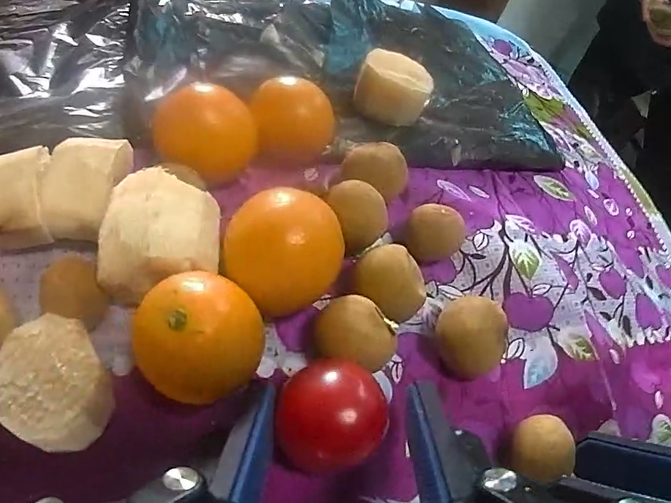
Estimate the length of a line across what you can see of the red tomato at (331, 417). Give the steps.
True size ≈ 3.1 cm
Opposite edges: (331, 359), (331, 474)
Apparent size = 474 − 359 = 115 px
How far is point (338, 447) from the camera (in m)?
0.11
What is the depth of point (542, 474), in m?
0.12
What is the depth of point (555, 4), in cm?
99.4
